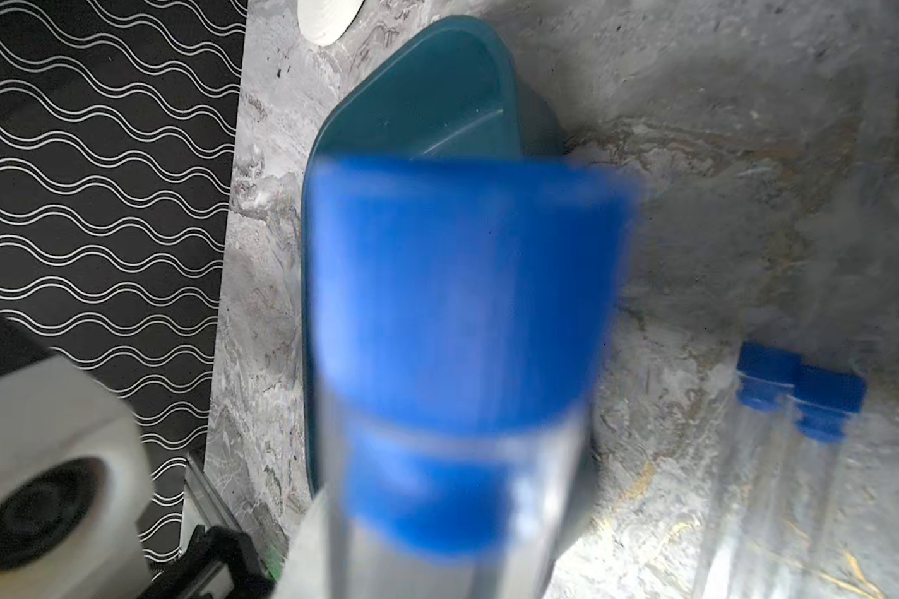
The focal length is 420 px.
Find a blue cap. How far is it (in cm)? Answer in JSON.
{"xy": [831, 392], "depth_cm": 13.1}
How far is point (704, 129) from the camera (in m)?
0.169
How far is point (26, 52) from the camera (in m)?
0.490
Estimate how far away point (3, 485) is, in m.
0.062
